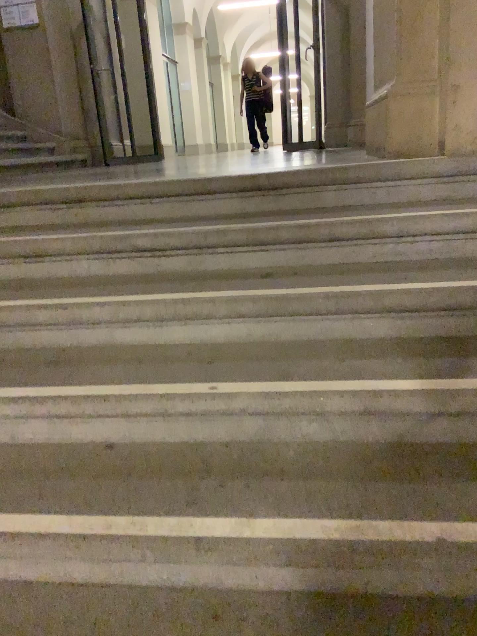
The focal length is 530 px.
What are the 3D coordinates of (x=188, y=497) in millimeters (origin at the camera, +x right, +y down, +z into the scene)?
(-107, 410, 1165)

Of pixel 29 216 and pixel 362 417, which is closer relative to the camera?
pixel 362 417

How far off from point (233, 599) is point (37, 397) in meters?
0.71

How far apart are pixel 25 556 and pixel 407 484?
860mm

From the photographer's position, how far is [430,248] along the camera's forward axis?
1757 mm

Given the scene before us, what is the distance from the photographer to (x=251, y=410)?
132cm

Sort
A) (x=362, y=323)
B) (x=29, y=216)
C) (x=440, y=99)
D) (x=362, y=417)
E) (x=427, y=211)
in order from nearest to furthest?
(x=362, y=417)
(x=362, y=323)
(x=427, y=211)
(x=440, y=99)
(x=29, y=216)

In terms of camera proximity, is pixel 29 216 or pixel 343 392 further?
pixel 29 216

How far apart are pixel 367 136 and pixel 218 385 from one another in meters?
1.89

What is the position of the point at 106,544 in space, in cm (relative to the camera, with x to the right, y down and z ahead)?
(-27, 49, 110)

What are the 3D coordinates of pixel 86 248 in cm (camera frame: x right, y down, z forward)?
(-55, -23, 192)

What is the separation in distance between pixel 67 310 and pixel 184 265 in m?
0.42

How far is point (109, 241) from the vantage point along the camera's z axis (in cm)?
194

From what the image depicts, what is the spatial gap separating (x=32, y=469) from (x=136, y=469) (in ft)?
0.88

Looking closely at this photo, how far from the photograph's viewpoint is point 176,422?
1.39 m

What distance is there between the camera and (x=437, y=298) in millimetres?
1525

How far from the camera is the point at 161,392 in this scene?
1.34m

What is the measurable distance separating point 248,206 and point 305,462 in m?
1.11

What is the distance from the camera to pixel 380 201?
1.88 m

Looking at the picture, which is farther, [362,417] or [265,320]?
[265,320]

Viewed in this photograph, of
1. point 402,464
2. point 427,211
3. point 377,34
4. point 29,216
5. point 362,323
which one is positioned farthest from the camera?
point 377,34

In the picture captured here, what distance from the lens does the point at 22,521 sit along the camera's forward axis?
44.0 inches

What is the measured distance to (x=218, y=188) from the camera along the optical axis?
2.13 m
